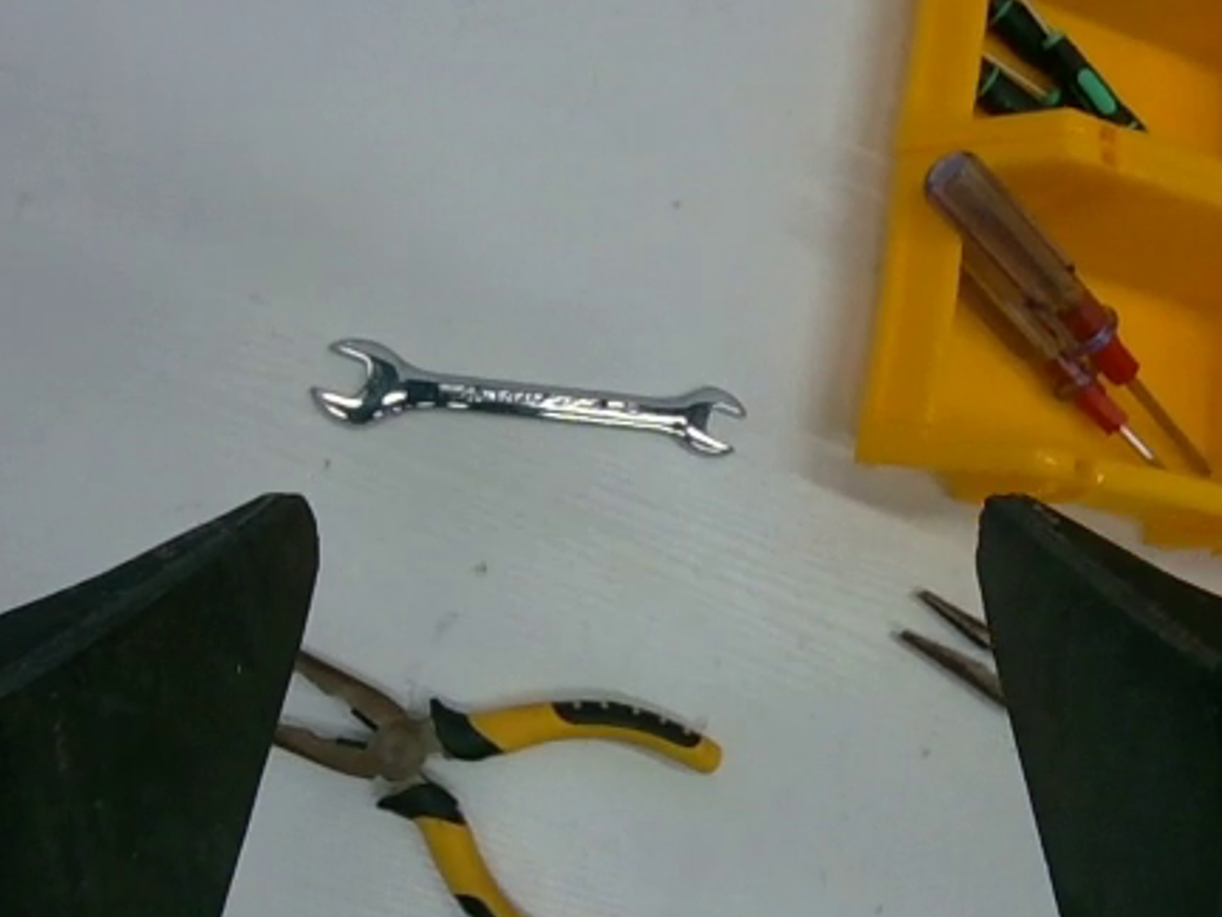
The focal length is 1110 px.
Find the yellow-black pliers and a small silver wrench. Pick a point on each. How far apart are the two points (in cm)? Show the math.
Yellow-black pliers: pixel (400, 745), depth ≈ 34.3 cm
Small silver wrench: pixel (391, 386), depth ≈ 37.4 cm
Gap across the image ≈ 11.3 cm
Depth gap = 37.4 − 34.3 = 3.1 cm
Total distance = √(gap across the image² + depth gap²) = √(11.3² + 3.1²) = 11.7 cm
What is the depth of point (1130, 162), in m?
0.38
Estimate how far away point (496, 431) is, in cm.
38.1
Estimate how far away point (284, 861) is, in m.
0.34
